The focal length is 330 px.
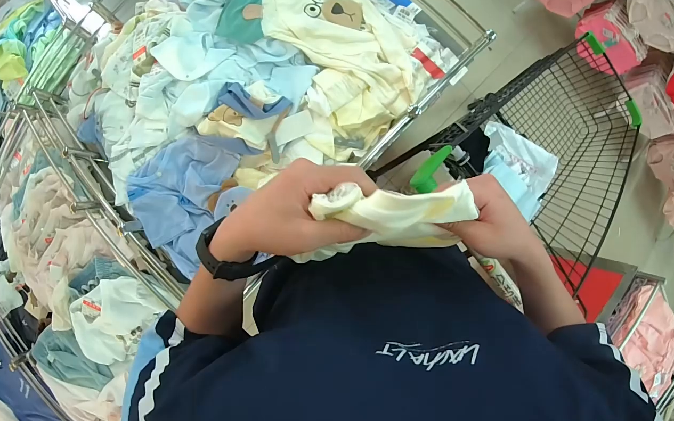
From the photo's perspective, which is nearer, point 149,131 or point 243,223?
point 243,223

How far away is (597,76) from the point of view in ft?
2.57

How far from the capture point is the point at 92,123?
56.9cm

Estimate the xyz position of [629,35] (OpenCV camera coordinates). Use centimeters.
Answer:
(136.1, -85.2, 89.6)

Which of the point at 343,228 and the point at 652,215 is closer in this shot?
the point at 343,228

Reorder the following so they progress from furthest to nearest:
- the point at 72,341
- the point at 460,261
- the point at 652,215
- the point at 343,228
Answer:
1. the point at 652,215
2. the point at 72,341
3. the point at 460,261
4. the point at 343,228

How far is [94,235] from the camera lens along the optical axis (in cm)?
54.1

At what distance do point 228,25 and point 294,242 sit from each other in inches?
20.18

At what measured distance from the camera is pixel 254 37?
0.55 metres

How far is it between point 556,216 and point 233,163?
3.131 feet

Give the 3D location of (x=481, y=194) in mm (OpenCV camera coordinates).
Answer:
(131, -15, 277)

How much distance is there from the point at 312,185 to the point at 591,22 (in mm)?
1661

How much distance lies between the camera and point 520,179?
0.98 m

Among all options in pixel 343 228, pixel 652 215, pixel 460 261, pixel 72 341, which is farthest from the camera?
pixel 652 215

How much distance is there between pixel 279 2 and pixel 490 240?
0.58 metres

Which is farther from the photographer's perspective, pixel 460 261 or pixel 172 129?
pixel 172 129

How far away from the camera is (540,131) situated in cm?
102.8

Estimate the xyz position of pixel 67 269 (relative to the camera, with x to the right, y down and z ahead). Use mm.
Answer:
(-586, 121, 519)

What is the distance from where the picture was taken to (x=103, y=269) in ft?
1.71

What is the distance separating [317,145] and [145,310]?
47.6 cm

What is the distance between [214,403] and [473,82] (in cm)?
173.7

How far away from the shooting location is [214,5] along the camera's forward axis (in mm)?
531

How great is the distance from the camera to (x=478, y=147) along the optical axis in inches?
37.43
